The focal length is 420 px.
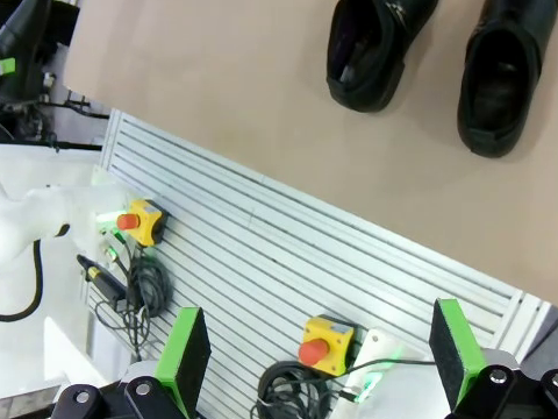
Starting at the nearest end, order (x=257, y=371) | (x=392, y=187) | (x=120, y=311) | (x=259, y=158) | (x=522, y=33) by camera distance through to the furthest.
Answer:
(x=522, y=33) < (x=392, y=187) < (x=259, y=158) < (x=257, y=371) < (x=120, y=311)

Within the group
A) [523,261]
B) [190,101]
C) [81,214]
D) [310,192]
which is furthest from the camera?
[81,214]

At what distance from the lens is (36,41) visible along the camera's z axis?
0.618m

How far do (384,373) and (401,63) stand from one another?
46.0 cm

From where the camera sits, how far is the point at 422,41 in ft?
1.534

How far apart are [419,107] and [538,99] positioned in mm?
145

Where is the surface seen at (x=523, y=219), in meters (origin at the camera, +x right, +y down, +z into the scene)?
(0.272, 0.013, 0.417)

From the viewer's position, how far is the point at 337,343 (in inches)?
25.33

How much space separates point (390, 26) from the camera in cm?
41.0

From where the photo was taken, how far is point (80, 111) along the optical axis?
219.4 centimetres

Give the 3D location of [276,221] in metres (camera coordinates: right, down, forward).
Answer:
(-0.005, 0.022, 0.764)

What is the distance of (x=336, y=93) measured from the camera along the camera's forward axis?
1.489 ft

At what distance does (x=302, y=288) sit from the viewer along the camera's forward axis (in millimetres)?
740

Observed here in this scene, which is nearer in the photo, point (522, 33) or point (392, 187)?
point (522, 33)

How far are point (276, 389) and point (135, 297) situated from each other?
41.4cm

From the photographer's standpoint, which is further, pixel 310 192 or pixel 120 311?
pixel 120 311

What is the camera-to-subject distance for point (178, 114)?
2.302ft

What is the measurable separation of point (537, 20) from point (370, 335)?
52.5 cm

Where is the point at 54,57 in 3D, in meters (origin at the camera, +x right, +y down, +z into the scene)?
(-1.728, -1.121, 2.756)

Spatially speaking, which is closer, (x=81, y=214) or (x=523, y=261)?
(x=523, y=261)

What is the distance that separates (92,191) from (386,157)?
0.721 m

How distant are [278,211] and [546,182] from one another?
466 mm

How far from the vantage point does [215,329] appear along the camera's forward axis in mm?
866
